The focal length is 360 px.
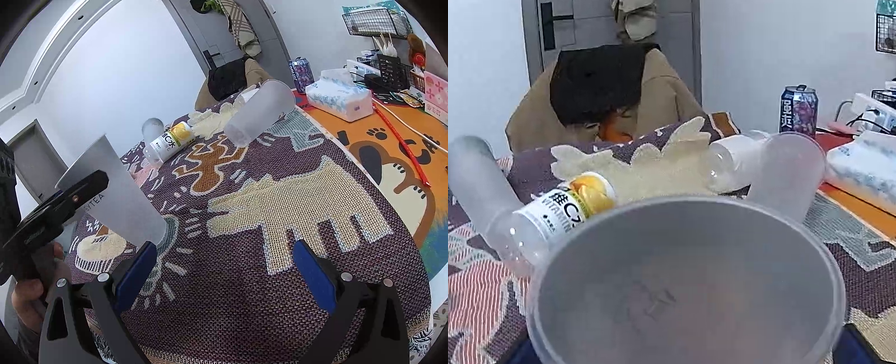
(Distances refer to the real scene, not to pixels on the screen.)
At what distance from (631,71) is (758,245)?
0.940 metres

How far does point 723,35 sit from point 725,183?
1408mm

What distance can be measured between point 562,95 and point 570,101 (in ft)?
0.098

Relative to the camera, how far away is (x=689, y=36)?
1835mm

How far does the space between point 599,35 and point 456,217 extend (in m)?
1.437

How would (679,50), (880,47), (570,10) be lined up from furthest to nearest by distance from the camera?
(679,50)
(570,10)
(880,47)

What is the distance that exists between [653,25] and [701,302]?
1.684 m

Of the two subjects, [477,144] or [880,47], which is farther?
[880,47]

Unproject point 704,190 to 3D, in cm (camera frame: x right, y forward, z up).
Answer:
(4.3, 47.6, -1.0)

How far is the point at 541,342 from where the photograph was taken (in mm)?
75

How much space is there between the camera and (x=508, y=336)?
0.256 meters

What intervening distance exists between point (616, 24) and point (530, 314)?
179.3 centimetres

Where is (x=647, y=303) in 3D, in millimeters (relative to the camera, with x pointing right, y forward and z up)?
(-9, 126, -44)

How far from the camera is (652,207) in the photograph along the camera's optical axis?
0.419 feet

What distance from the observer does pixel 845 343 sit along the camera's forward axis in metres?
0.094

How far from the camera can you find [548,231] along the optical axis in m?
0.315

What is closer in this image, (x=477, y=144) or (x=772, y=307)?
(x=772, y=307)

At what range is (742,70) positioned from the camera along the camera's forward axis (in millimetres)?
1583

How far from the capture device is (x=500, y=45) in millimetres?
1479

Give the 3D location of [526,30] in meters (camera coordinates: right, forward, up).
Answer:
(-0.686, 1.503, 0.728)

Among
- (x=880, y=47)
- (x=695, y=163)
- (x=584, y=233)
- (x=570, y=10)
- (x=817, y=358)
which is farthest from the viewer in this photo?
(x=570, y=10)

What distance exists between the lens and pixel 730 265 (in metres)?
0.127

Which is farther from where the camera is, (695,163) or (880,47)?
(880,47)
